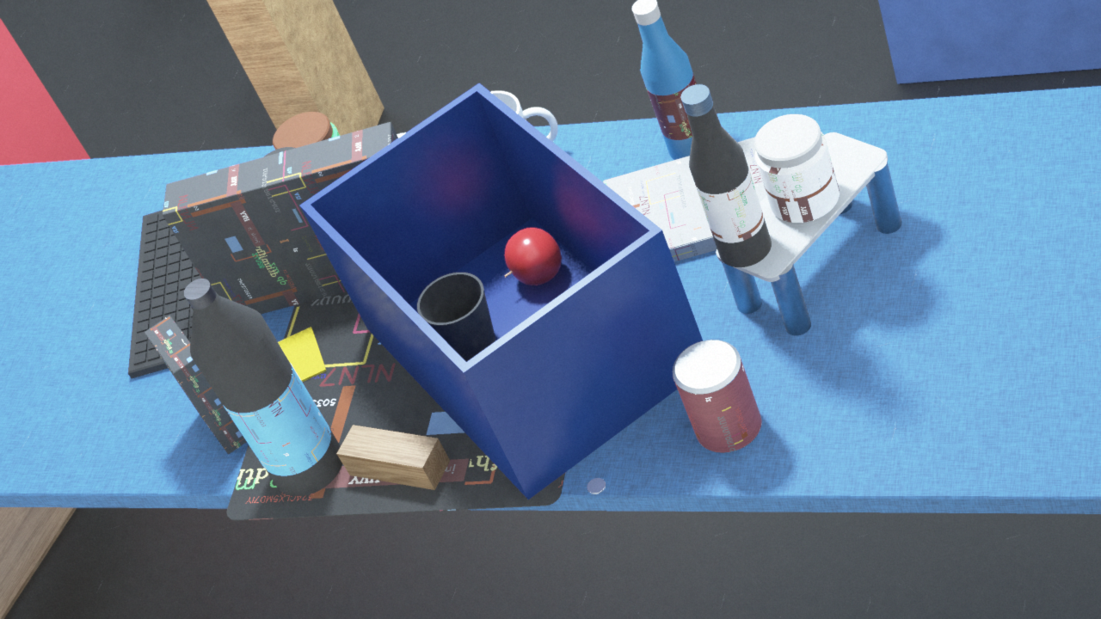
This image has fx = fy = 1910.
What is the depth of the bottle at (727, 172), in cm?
201.4
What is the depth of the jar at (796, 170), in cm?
210.5
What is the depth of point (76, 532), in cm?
332.9
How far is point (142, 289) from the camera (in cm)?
253.2
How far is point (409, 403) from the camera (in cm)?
226.4
